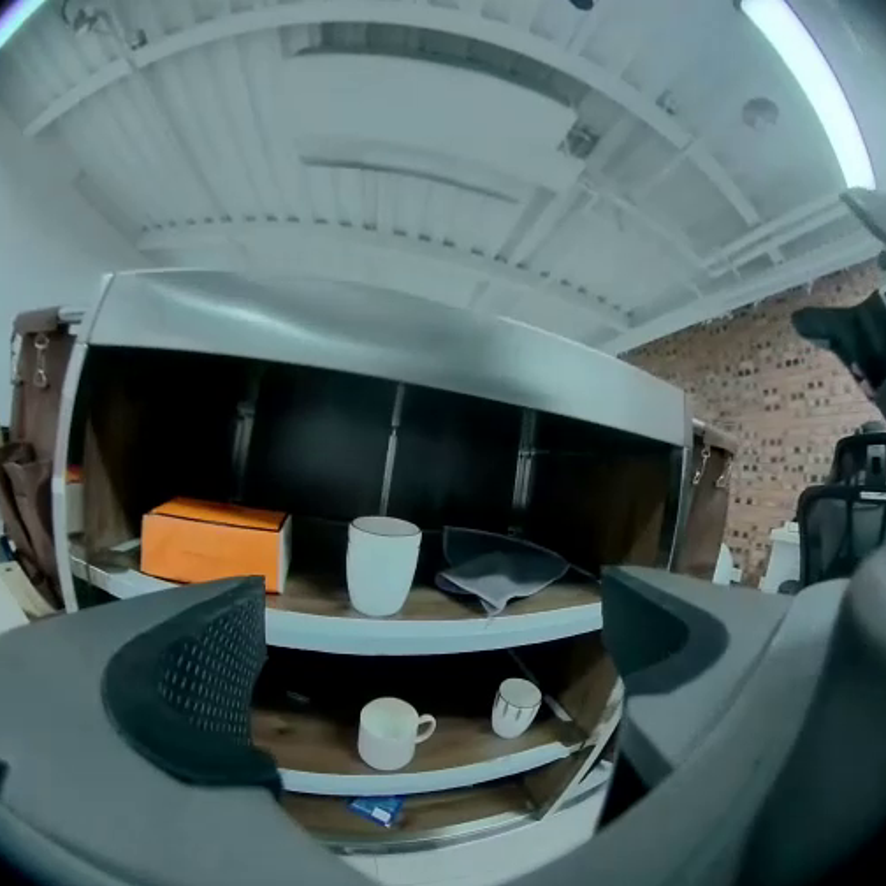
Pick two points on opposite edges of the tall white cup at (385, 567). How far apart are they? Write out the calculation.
Physical size ≈ 7.0 cm
Opposite edges: (346, 563), (415, 570)
Apparent size = √((415 − 346)² + (570 − 563)²) = 69 px
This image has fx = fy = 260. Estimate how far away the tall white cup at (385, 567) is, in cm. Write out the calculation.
Distance = focal length × physical size / apparent size = 260 × 7.0 / 69 = 26.4 cm
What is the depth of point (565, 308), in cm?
266.2
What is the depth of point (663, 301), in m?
2.211
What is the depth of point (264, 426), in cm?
56.6
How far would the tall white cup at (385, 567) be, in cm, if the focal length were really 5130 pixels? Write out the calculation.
Distance = focal length × physical size / apparent size = 5130 × 7.0 / 69 = 520.4 cm
